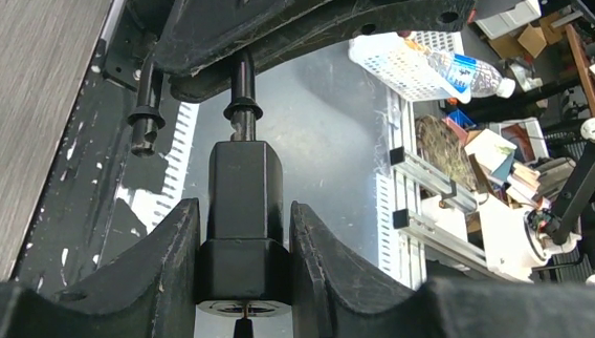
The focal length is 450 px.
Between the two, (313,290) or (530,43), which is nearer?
(313,290)

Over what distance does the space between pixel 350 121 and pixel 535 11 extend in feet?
12.329

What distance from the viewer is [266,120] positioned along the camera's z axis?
594mm

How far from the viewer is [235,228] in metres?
0.125

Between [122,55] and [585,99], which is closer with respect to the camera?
[122,55]

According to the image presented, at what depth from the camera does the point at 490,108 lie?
3.091 meters

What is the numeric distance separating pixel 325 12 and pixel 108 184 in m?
0.313

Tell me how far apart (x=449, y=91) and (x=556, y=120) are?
3.094m

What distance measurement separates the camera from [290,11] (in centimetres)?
15.1

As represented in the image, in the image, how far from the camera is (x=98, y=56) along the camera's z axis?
1.436ft

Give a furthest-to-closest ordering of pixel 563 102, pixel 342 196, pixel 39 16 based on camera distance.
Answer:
pixel 563 102, pixel 342 196, pixel 39 16

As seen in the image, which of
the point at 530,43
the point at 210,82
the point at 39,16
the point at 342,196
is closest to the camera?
the point at 210,82

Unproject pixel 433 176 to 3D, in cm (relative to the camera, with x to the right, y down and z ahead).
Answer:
(23.6, 1.3, 82.8)

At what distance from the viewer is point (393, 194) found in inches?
29.78

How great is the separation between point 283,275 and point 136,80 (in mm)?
387

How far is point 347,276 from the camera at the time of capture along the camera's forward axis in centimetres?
8.4

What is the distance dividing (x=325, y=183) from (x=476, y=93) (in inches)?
14.24

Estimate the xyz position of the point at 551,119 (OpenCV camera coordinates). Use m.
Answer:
(1.834, -0.367, 3.469)

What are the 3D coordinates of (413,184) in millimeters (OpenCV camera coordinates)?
(199, 25, 814)

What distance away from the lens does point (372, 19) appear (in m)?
0.175

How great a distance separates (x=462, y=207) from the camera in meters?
0.893

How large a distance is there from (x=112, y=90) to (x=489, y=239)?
0.728m

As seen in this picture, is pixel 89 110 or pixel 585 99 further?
pixel 585 99
